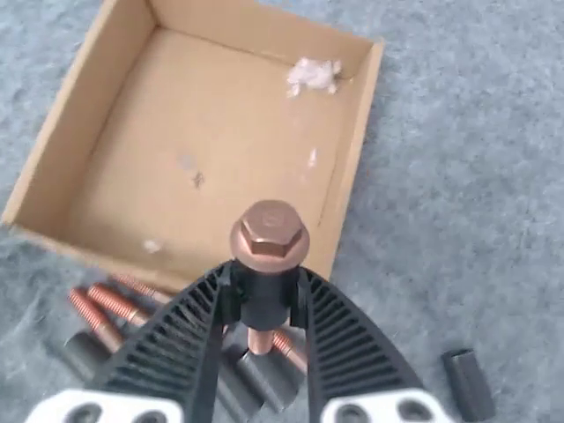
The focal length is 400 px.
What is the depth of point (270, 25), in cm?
24.1
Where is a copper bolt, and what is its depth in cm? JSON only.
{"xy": [107, 332], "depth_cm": 21.6}
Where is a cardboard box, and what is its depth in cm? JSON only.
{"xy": [173, 128], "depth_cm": 25.7}
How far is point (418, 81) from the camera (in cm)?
28.0
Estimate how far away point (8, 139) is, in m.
0.253
